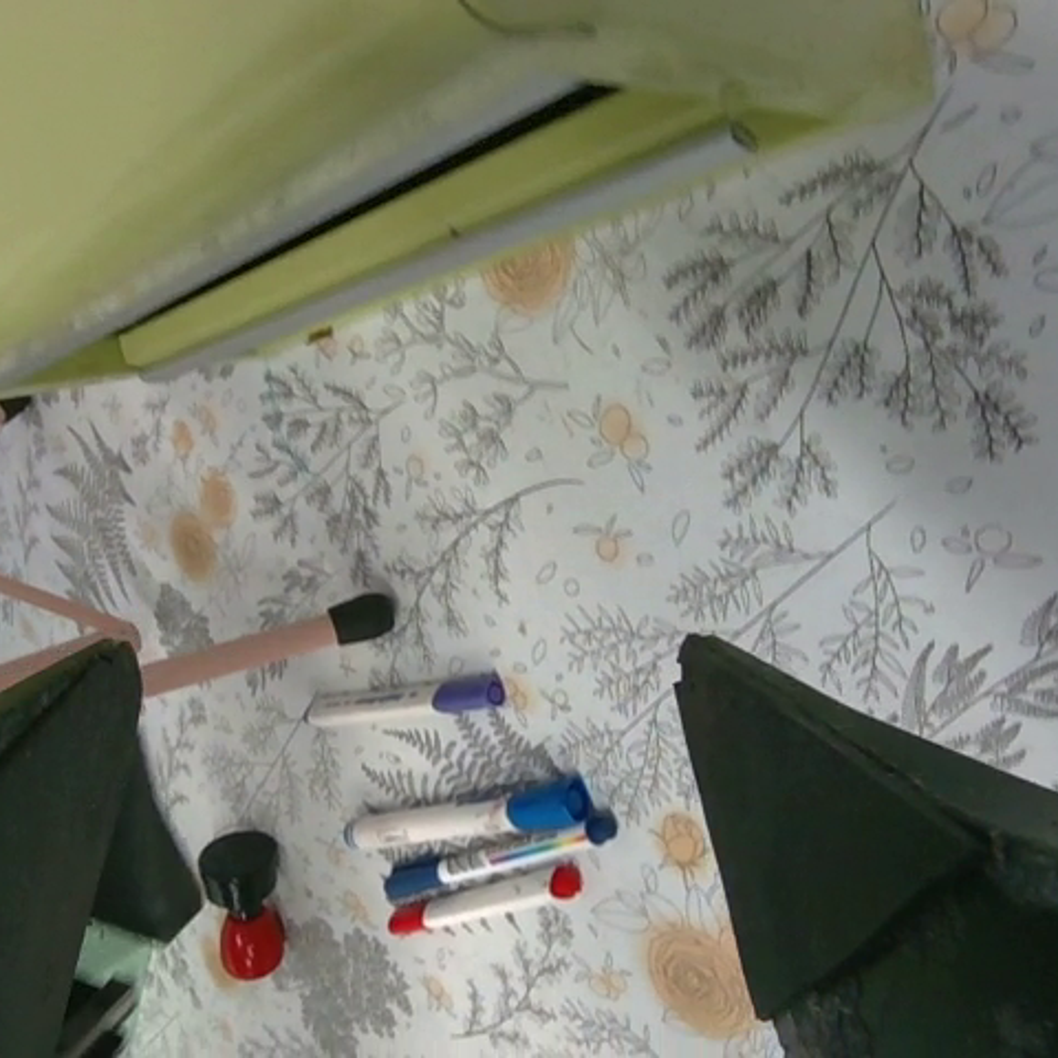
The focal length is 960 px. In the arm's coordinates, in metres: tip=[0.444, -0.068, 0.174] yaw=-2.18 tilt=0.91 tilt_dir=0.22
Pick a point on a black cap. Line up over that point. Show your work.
Black cap: pixel (236, 860)
Spot straight below the gripper: (829, 469)
Error right in the image ≈ -0.270 m
Error up in the image ≈ -0.252 m
Image right, in the arm's axes = (cos(yaw), sin(yaw)) = (cos(-2.18), sin(-2.18)) = (-0.572, -0.820)
Image up, in the arm's axes = (-sin(yaw), cos(yaw)) = (0.820, -0.572)
Move = error right × image right + error up × image up = -0.270 × (-0.572, -0.820) + (-0.252) × (0.820, -0.572) = (-0.052, 0.366) m
New position = tip + move = (0.444, -0.068) + (-0.052, 0.366) = (0.392, 0.298) m
Distance to move = √((-0.052)² + 0.366²) = 0.370 m
Lined up before the move (within 0.02 m)? 0.370 ≥ 0.02, so no
